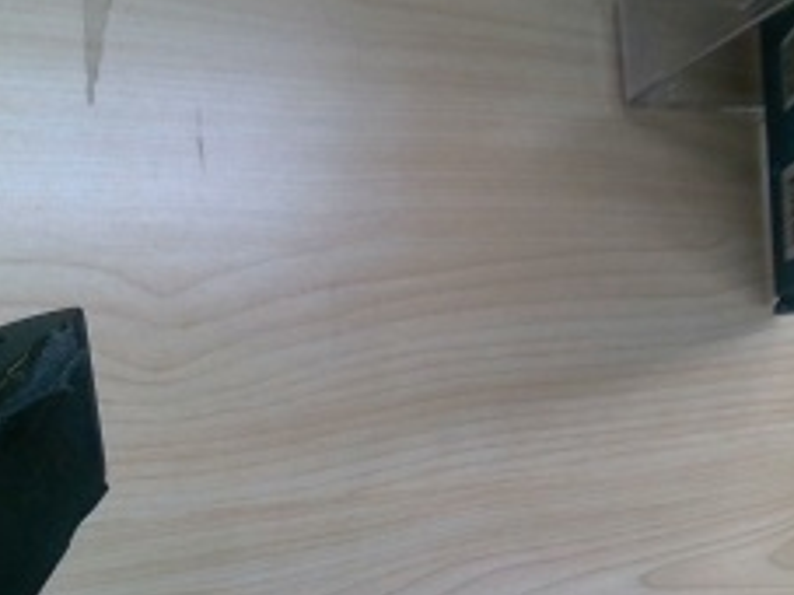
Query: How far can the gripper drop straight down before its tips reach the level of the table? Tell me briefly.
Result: To bring its tips level with the table, the hand must descend 15.9 centimeters.
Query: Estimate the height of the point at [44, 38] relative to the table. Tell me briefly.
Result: The point at [44, 38] is 0.0 centimeters above the table.
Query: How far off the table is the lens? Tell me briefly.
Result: The camera is 26.5 centimeters above the table.
